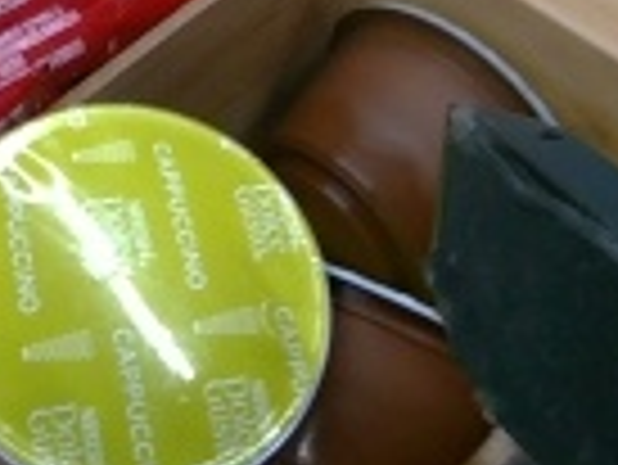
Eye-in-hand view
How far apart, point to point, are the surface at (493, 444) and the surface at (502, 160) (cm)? 4.1
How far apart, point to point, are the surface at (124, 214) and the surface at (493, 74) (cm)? 6.4
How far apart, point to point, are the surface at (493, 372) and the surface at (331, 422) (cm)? 5.5
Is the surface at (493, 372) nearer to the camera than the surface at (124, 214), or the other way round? surface at (493, 372)
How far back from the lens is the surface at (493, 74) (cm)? 15.8
